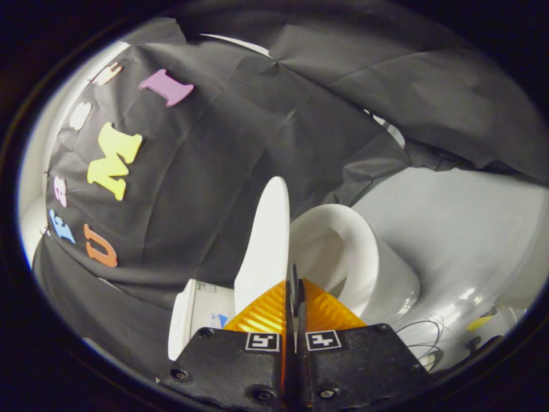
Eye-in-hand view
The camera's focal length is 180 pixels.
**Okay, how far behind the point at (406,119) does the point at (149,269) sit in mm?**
487 mm.

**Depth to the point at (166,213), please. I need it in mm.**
868 mm.

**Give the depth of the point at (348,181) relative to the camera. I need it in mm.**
995 mm.

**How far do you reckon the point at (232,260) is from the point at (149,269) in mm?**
610 mm.

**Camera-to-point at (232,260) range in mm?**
1117 mm.

